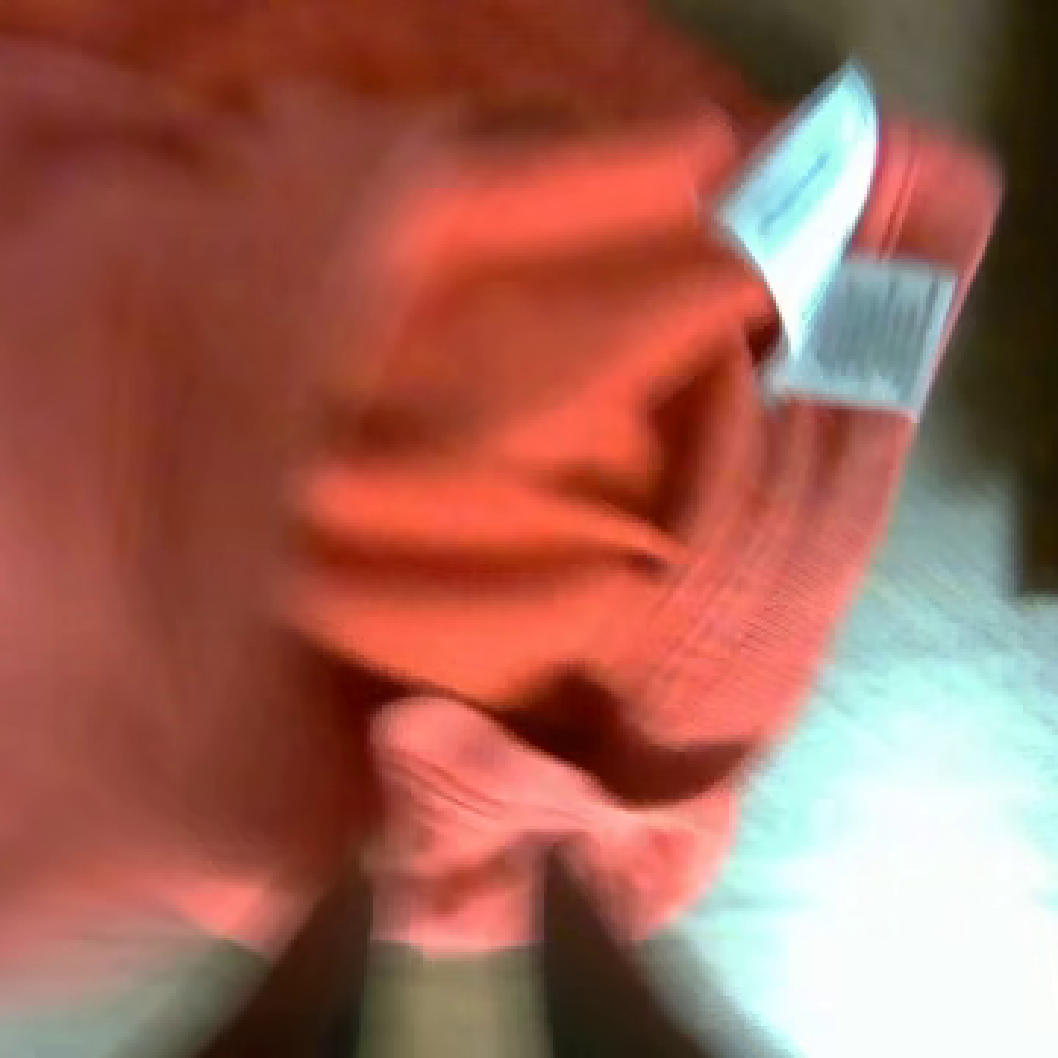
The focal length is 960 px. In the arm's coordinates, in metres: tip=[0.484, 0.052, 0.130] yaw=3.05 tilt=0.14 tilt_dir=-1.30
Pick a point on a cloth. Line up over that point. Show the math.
Cloth: pixel (286, 542)
Spot straight below the gripper: (478, 547)
Offset right in the picture ≈ -0.039 m
Offset up in the picture ≈ 0.000 m
Picture right, in the arm's axes = (cos(yaw), sin(yaw)) = (cos(3.05), sin(3.05)) = (-0.996, 0.091)
Picture up, in the arm's axes = (-sin(yaw), cos(yaw)) = (-0.091, -0.996)
Move = offset right * picture right + offset up * picture up = -0.039 * (-0.996, 0.091) + 0.000 * (-0.091, -0.996) = (0.039, -0.004) m
Goal = tip + move = (0.484, 0.052) + (0.039, -0.004) = (0.523, 0.048) m
Length of the move = sqrt(0.039^2 + (-0.004)^2) = 0.039 m
Lined up before moving (within 0.02 m)? 0.039 >= 0.02, so no
